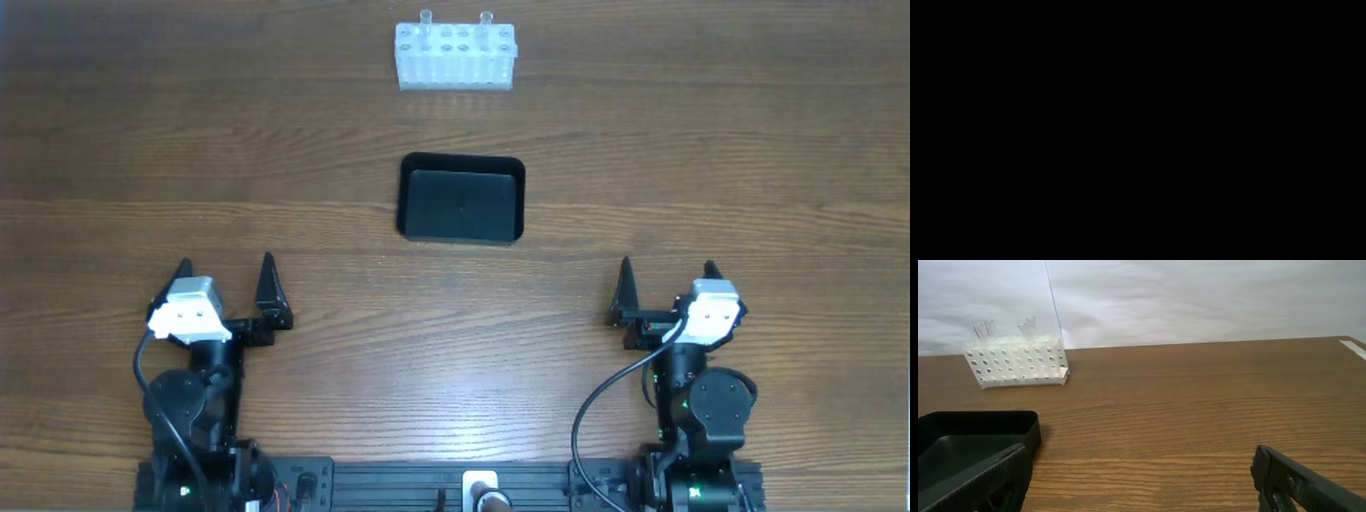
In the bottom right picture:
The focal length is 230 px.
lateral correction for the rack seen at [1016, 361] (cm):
24.9 left
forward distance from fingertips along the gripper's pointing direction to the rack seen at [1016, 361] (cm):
34.0
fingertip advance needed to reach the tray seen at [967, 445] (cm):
18.1
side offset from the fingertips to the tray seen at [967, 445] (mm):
263 left
